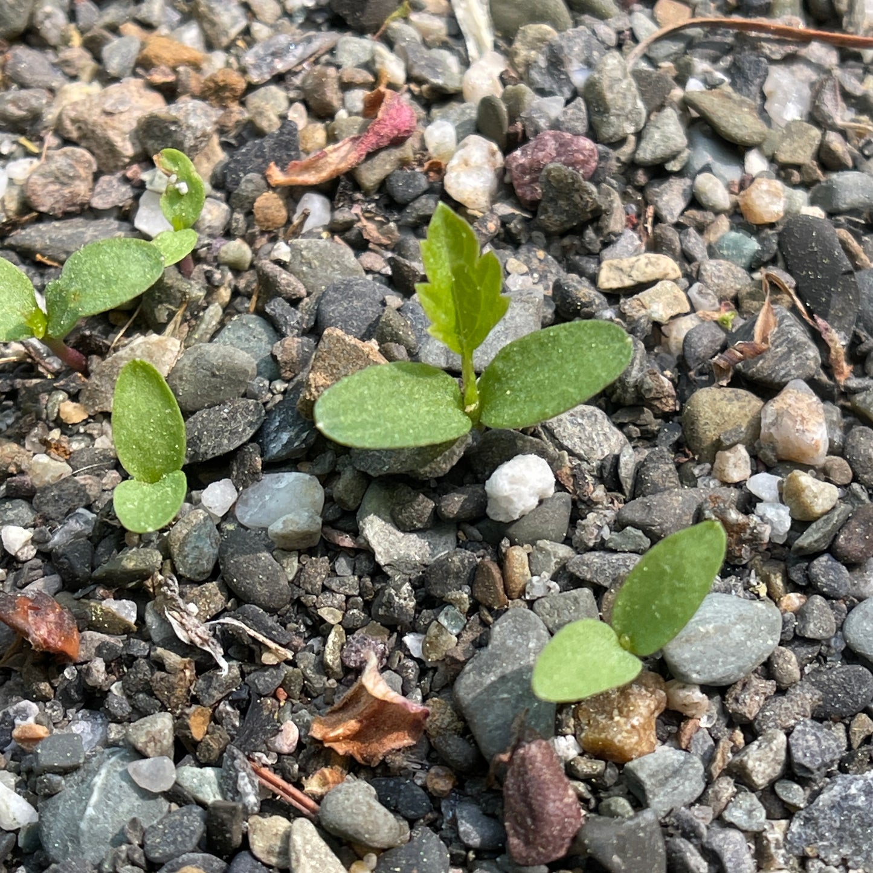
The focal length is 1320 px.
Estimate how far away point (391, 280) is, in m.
0.14
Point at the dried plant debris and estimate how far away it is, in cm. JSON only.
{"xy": [353, 147], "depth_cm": 14.7}
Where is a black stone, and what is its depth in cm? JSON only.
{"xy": [821, 270], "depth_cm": 13.9}
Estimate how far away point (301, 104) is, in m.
0.16
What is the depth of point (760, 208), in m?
0.15
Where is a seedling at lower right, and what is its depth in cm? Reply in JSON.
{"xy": [633, 617], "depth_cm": 11.2}
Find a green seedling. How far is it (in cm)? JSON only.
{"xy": [464, 329], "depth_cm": 12.1}
